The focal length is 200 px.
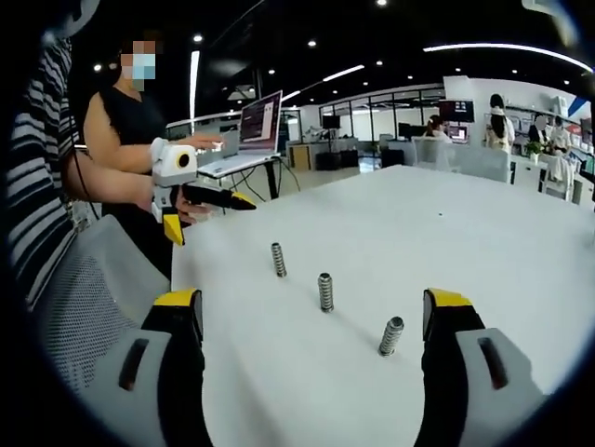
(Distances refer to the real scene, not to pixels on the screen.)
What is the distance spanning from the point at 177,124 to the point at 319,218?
5730mm

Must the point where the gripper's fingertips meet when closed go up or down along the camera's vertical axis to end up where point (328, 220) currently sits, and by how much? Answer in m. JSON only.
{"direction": "up", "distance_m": 0.049}

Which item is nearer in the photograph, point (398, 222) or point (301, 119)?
point (398, 222)

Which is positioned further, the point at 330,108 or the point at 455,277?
the point at 330,108

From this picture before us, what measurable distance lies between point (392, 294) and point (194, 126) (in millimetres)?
6007

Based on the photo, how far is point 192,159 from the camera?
0.226 meters

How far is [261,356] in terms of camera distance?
0.568ft

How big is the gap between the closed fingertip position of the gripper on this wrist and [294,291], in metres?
0.163

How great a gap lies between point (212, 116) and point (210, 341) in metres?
5.824

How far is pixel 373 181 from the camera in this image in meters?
0.919

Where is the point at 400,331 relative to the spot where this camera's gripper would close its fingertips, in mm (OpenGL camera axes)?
(80, -42, -13)

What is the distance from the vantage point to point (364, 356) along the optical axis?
0.160 metres

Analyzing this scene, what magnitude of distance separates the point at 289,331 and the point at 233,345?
0.072 meters

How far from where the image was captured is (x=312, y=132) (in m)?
5.174

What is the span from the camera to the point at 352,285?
277mm

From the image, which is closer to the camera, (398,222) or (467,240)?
(467,240)

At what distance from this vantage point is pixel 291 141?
526.9cm

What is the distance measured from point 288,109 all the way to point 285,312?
5.711m

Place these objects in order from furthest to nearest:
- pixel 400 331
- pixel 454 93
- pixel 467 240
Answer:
pixel 454 93 → pixel 467 240 → pixel 400 331

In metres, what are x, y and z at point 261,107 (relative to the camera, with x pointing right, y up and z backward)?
(-0.185, 0.451, -0.724)

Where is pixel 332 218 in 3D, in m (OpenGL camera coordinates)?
(0.074, -0.008, -0.545)

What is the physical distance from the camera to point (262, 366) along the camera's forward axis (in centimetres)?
16.0

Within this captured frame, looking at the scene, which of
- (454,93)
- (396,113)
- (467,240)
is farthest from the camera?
(396,113)

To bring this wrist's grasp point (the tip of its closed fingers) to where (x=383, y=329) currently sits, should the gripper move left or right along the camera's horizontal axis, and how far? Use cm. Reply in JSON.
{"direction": "right", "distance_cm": 8.6}

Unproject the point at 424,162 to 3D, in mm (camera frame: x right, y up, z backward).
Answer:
(811, 362, -1142)

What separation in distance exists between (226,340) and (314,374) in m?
0.116

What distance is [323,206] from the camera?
646 millimetres
